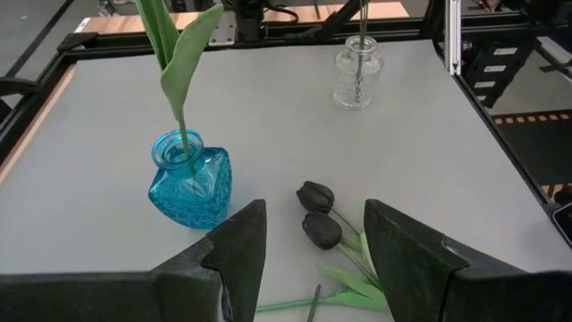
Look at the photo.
In the camera image, which side of the stem near (352, 226) is the hand on: right or left?
left
Robot gripper question: is the long leaf near (177, 72) more than 5 cm from the fingertips in a straight line? Reply YES or NO.
YES
Quick one: is the blue vase near (189, 190) right or left of the gripper in the frame?
left
To put the stem near (352, 226) at the long leaf near (177, 72), which way in the frame must it move? Answer with up or down.
up
The blue vase near (189, 190) is fixed. To meet it, should the long leaf near (177, 72) go farther from the camera or closer to the camera? Reply with one of those two words.
farther
On screen, must the long leaf near (177, 72) move down or up to reach the blue vase near (189, 190)?
down
When the long leaf near (177, 72) is the comparison point, does the stem near (352, 226) sit closer to the camera or farther from it?
farther
